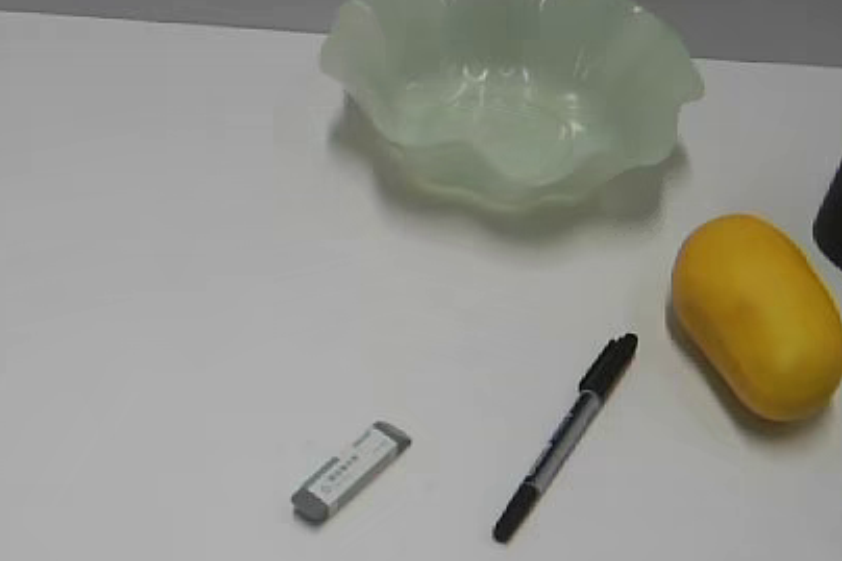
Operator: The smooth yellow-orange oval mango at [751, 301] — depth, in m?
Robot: approximately 0.459 meters
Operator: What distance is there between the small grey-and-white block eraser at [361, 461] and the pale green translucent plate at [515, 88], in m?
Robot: approximately 0.323 meters
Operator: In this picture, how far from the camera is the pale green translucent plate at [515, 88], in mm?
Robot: approximately 644 millimeters
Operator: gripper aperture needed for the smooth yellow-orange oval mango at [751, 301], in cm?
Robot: approximately 5.9 centimeters
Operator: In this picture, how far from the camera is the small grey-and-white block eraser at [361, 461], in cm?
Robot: approximately 43.2 centimeters
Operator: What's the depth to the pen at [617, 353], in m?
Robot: approximately 0.485 meters
